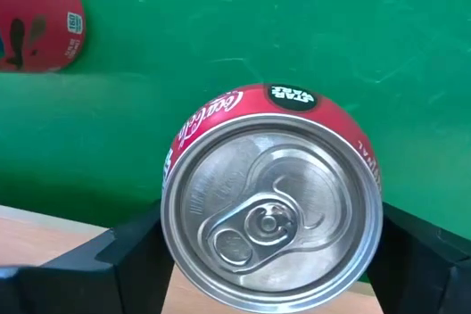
Query: The distance from the gripper fingertips to the red cola can at (273,213) is what? A rough figure will do.
Result: 4 cm
